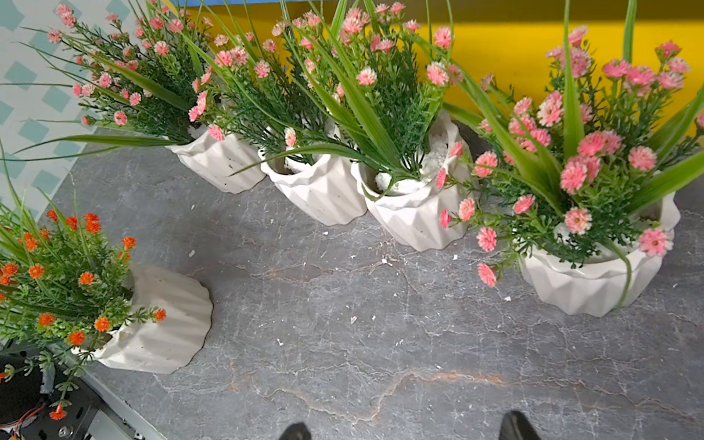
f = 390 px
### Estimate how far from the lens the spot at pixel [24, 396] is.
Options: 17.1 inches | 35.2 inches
17.1 inches

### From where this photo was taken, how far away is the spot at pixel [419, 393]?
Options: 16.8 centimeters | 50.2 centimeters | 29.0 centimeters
29.0 centimeters

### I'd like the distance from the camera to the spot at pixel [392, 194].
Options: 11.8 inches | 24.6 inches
11.8 inches

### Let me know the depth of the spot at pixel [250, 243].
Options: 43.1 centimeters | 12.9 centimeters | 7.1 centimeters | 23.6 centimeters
43.1 centimeters

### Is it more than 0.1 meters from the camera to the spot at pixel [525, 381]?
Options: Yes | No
Yes

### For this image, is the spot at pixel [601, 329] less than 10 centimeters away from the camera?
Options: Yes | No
No

